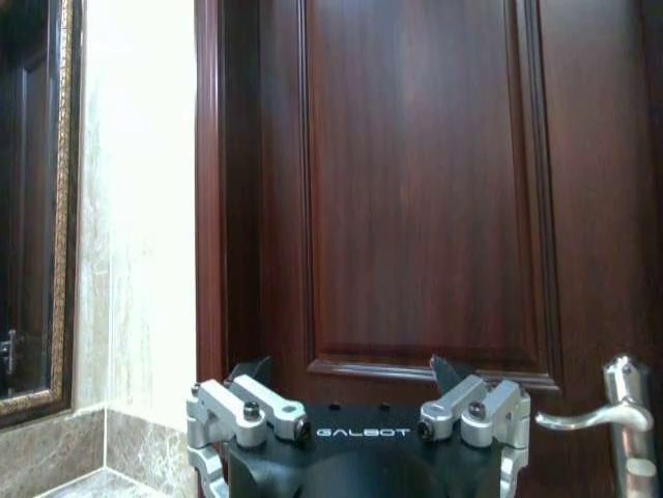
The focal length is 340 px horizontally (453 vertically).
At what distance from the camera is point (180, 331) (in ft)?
2.40

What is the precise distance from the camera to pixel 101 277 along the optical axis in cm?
86.6

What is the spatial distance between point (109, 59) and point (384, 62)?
2.574 feet

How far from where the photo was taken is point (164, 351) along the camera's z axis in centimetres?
75.5

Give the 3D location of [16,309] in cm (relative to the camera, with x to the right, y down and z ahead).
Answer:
(-131.8, 17.5, 138.1)

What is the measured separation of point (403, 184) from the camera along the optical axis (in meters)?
0.59

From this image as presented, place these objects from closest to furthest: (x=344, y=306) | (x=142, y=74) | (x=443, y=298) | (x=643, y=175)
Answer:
(x=643, y=175) < (x=443, y=298) < (x=344, y=306) < (x=142, y=74)

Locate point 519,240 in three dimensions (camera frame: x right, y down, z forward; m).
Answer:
(0.269, -0.014, 0.493)

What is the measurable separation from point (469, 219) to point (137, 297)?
0.76m

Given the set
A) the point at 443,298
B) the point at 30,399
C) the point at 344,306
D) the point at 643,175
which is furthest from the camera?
the point at 30,399

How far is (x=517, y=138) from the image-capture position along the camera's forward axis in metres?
0.50

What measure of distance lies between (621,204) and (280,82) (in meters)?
0.62

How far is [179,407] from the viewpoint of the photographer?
709mm

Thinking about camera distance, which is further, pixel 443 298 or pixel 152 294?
pixel 152 294

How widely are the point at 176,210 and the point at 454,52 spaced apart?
24.45 inches

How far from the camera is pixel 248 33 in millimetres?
746

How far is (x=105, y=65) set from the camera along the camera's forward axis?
0.91 meters

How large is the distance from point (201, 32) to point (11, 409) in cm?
70.0

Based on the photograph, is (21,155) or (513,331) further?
(21,155)

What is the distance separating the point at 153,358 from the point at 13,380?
3.398ft

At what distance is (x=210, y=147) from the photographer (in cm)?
67.4

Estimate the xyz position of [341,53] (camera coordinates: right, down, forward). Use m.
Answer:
(0.011, -0.295, 0.665)

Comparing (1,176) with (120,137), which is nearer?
(120,137)
